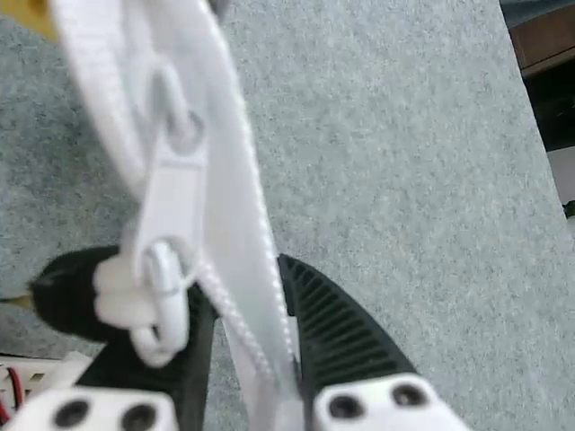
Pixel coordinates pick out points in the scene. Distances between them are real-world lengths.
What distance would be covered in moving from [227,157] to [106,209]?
0.604 ft

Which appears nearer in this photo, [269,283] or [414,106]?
[269,283]

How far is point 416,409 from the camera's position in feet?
0.236

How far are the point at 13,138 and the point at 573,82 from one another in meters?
1.475

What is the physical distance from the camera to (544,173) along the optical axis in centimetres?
47.5

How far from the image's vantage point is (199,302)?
4.10 inches

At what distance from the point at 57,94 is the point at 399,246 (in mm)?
275

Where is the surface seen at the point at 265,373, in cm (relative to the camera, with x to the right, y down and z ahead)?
(-0.5, 4.2, 10.5)

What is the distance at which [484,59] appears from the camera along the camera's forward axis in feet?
1.451

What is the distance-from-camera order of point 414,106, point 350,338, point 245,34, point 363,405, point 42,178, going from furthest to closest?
point 414,106 → point 245,34 → point 42,178 → point 350,338 → point 363,405

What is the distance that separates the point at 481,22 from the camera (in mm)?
447

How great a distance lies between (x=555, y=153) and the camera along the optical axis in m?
1.432

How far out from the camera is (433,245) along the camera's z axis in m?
0.371

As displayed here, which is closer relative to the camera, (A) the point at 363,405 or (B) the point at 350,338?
(A) the point at 363,405

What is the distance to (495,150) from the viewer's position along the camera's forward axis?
1.423 ft

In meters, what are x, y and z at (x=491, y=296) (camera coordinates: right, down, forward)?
(0.205, 0.085, 0.403)

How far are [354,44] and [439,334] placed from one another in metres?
0.264

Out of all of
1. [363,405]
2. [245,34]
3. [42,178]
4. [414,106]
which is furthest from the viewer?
[414,106]

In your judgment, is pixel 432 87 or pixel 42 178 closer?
pixel 42 178

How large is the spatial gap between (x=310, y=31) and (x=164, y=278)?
11.82 inches

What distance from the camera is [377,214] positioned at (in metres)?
0.343

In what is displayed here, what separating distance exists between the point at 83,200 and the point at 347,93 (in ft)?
0.721

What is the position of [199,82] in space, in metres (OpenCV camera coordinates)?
(-0.016, -0.025, 0.079)
